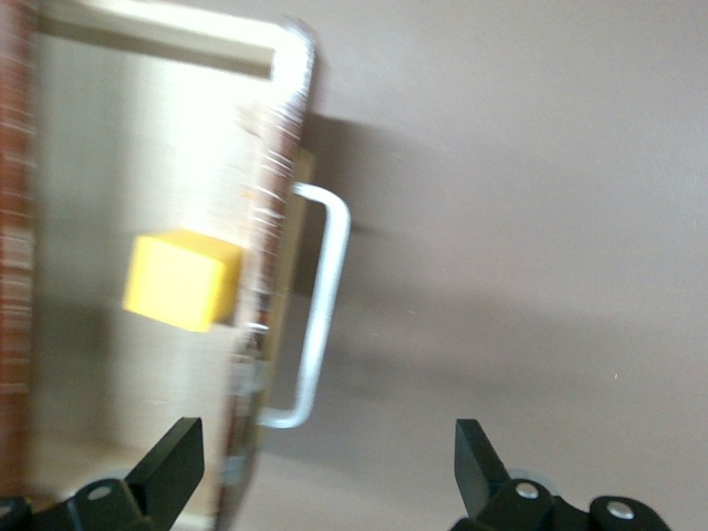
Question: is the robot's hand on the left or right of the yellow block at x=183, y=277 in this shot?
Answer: Right

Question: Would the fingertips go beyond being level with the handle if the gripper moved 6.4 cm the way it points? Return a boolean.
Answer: False

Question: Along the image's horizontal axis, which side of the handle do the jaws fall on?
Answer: Right

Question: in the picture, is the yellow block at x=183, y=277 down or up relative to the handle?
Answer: Up

